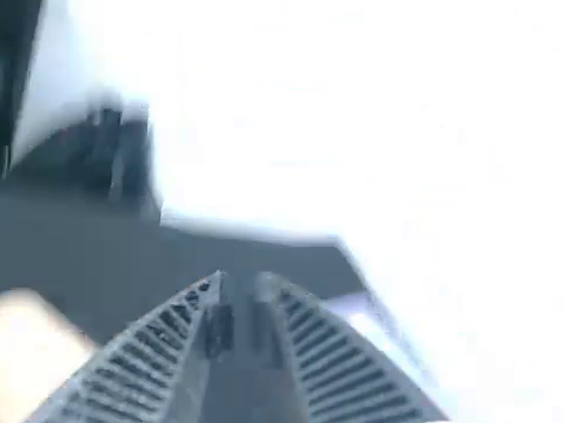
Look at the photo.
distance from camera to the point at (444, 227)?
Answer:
~57.2 cm
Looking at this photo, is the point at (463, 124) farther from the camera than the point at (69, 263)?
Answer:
yes
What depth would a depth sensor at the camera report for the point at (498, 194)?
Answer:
~53.2 cm
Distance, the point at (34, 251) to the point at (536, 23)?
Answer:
~48.6 cm
